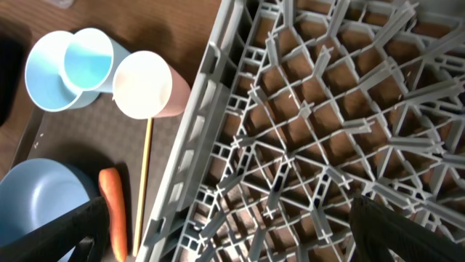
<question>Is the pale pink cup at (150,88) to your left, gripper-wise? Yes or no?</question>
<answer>yes</answer>
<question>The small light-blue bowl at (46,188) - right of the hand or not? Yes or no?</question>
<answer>no</answer>
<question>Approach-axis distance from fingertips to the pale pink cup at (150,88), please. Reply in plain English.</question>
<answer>The gripper's remaining advance to be level with the pale pink cup at (150,88) is 23.9 centimetres.</answer>
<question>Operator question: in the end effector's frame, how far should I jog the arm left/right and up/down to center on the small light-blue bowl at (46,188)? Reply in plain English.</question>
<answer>Aligning the claw with the small light-blue bowl at (46,188) in the tool frame takes 31.4 centimetres to the left and 18.3 centimetres down.</answer>
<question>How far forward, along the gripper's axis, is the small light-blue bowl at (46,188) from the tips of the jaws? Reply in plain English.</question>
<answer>The remaining forward travel before the fingers are even with the small light-blue bowl at (46,188) is 24.5 centimetres.</answer>
